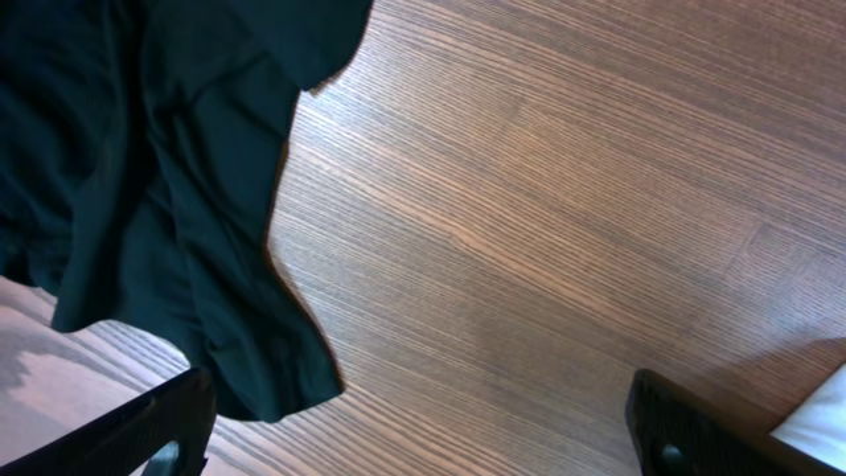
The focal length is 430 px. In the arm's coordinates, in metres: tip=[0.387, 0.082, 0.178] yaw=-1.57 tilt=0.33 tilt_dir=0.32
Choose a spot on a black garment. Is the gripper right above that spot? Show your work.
Black garment: at (151, 85)
Where the gripper would land: (453, 250)
Offset right in the picture ≈ -0.188 m
Offset up in the picture ≈ 0.102 m
Picture right, in the arm's axes = (cos(yaw), sin(yaw)) = (cos(-1.57), sin(-1.57)) = (0.001, -1.000)
Picture up, in the arm's axes = (-sin(yaw), cos(yaw)) = (1.000, 0.001)
Move = offset right × picture right + offset up × picture up = -0.188 × (0.001, -1.000) + 0.102 × (1.000, 0.001) = (0.102, 0.188) m
New position = tip + move = (0.387, 0.082) + (0.102, 0.188) = (0.489, 0.270) m
Distance to move = √(0.102² + 0.188²) = 0.214 m
Lined up (within 0.02 m)? 0.214 ≥ 0.02, so no
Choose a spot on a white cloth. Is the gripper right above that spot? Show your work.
White cloth: at (812, 430)
Where the gripper would land: (453, 250)
Offset right in the picture ≈ 0.234 m
Offset up in the picture ≈ -0.112 m
Picture right, in the arm's axes = (cos(yaw), sin(yaw)) = (cos(-1.57), sin(-1.57)) = (0.001, -1.000)
Picture up, in the arm's axes = (-sin(yaw), cos(yaw)) = (1.000, 0.001)
Move = offset right × picture right + offset up × picture up = 0.234 × (0.001, -1.000) + (-0.112) × (1.000, 0.001) = (-0.112, -0.234) m
New position = tip + move = (0.387, 0.082) + (-0.112, -0.234) = (0.275, -0.152) m
Distance to move = √((-0.112)² + (-0.234)²) = 0.259 m
Lined up (within 0.02 m)? 0.259 ≥ 0.02, so no
